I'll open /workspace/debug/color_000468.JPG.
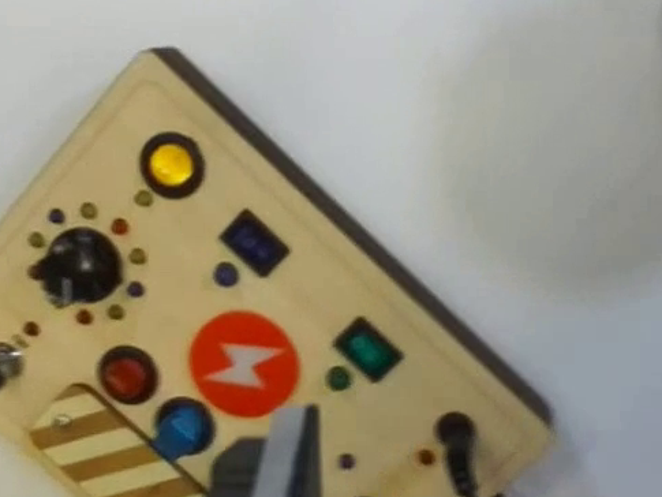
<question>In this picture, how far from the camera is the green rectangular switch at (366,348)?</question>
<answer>Roughly 0.347 m.</answer>
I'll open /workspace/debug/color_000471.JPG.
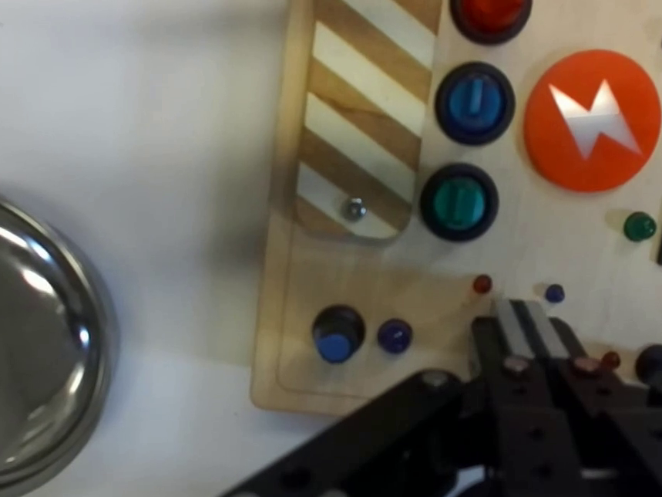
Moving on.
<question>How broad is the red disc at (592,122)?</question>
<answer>My estimate is 0.039 m.</answer>
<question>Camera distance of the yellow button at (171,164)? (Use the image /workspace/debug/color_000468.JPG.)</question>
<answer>0.338 m from the camera.</answer>
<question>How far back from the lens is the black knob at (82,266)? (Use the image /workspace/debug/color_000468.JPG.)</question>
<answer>The black knob at (82,266) sits about 0.349 m away.</answer>
